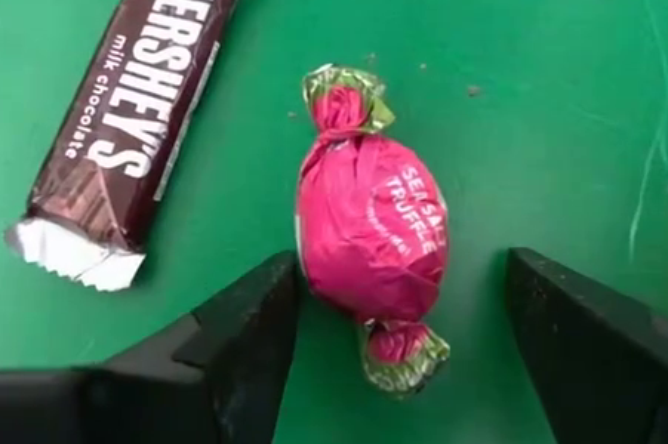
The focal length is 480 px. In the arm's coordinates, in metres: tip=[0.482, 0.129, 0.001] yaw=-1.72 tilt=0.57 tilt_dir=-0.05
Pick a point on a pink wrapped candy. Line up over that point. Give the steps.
Pink wrapped candy: at (371, 246)
Spot straight below the gripper: (400, 280)
Gap right in the picture ≈ -0.006 m
Gap up in the picture ≈ 0.004 m
Picture right, in the arm's axes = (cos(yaw), sin(yaw)) = (cos(-1.72), sin(-1.72)) = (-0.149, -0.989)
Picture up, in the arm's axes = (-sin(yaw), cos(yaw)) = (0.989, -0.149)
Move = gap right × picture right + gap up × picture up = -0.006 × (-0.149, -0.989) + 0.004 × (0.989, -0.149) = (0.005, 0.005) m
Target = tip + move = (0.482, 0.129) + (0.005, 0.005) = (0.487, 0.134) m
Length of the move = √(0.005² + 0.005²) = 0.007 m
Lined up before the move (within 0.02 m)? 0.007 < 0.02, so yes
